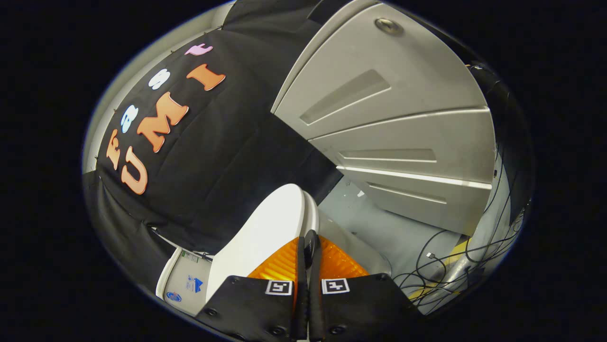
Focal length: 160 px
[request] how far away is the point at (185, 125) from the camera in this shot
Answer in centimeters.
[reply] 66.1 centimeters
[request] Estimate the camera's range to the point at (231, 88). Answer in centimeters.
[reply] 71.0 centimeters
[request] Checking: how far is the point at (179, 180) from my camera right now (centimeters)?
[reply] 71.1 centimeters
[request] how far away is the point at (236, 82) from the camera in this shot
Answer in centimeters.
[reply] 71.0 centimeters
[request] Report the depth value at the point at (254, 99). Answer in centimeters.
[reply] 78.7 centimeters
[request] Camera-to-point at (250, 194) range (centimeters)?
[reply] 93.1 centimeters
[request] Guess how far the point at (295, 158) is from the lens. Answer in centimeters.
[reply] 99.0 centimeters
